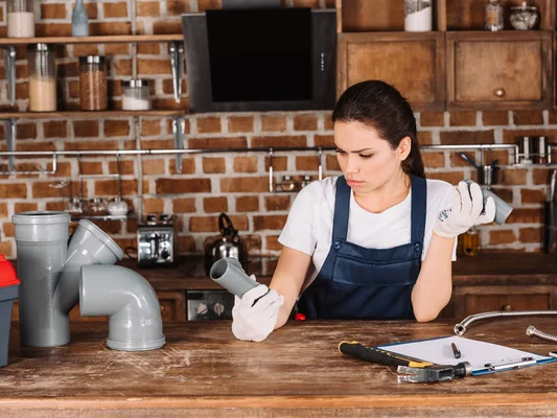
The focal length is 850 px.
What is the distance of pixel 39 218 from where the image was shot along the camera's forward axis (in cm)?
214

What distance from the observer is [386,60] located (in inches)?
153

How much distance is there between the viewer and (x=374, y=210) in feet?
9.13

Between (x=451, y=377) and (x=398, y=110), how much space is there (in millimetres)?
1060

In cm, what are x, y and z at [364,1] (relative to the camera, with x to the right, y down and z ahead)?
(41, -99, 408)

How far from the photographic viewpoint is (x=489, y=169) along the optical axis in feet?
13.6

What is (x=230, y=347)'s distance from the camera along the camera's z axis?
210 cm

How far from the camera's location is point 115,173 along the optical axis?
424 centimetres

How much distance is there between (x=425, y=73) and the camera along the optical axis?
3880 millimetres

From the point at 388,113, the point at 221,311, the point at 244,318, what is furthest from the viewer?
the point at 221,311

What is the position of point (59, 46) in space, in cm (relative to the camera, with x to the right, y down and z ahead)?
(-108, -80, 421)

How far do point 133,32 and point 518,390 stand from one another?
118 inches

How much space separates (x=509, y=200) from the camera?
4235 mm

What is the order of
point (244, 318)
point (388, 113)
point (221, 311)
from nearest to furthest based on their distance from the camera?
point (244, 318) < point (388, 113) < point (221, 311)

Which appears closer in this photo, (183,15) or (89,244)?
(89,244)

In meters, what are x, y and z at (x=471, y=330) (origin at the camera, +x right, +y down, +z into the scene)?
(0.51, 0.32, 2.25)

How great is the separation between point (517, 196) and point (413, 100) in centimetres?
81

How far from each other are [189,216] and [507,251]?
160 cm

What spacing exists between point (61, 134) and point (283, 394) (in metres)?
2.87

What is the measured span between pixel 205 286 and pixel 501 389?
2.09 meters

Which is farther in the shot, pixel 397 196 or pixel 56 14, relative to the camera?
pixel 56 14

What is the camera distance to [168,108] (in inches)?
165

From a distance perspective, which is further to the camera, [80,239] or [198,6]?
[198,6]
